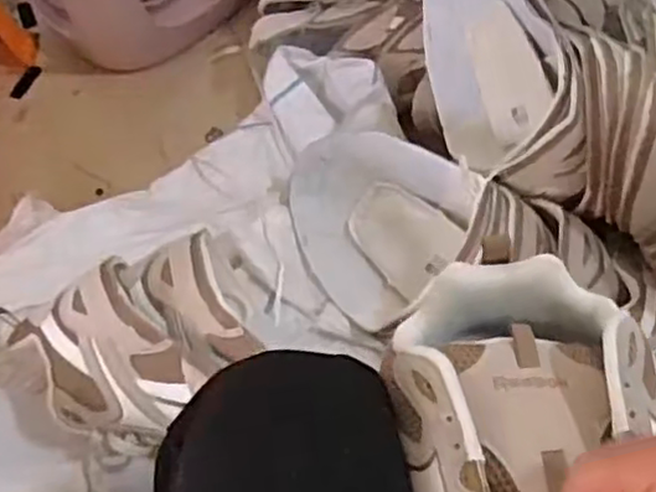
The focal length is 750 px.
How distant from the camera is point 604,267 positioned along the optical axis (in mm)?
666

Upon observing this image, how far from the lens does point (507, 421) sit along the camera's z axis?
336mm

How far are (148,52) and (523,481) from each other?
822 millimetres

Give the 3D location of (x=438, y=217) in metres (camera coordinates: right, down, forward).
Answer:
(0.116, -0.030, 0.755)

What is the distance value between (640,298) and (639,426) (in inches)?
14.56

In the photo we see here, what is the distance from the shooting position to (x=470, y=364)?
0.353 m

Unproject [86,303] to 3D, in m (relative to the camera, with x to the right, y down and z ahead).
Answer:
(-0.171, 0.040, 0.606)

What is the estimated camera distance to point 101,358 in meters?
0.596

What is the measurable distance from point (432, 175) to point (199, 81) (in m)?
0.418

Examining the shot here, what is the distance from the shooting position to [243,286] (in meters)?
0.780

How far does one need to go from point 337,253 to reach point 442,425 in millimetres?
475

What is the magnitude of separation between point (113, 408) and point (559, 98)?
437 millimetres

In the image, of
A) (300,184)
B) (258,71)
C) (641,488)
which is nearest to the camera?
(641,488)

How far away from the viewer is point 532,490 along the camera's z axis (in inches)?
12.78

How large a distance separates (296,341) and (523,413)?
438mm

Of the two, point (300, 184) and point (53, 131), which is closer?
point (300, 184)

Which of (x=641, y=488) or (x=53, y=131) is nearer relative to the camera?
(x=641, y=488)

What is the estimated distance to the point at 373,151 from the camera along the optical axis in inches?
31.23

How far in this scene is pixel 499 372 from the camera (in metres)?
0.350

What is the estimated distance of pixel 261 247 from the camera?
2.595ft

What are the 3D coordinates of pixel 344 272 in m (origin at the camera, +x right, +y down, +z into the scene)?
(0.023, 0.026, 0.794)

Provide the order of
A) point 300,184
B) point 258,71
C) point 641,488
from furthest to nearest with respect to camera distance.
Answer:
point 258,71
point 300,184
point 641,488
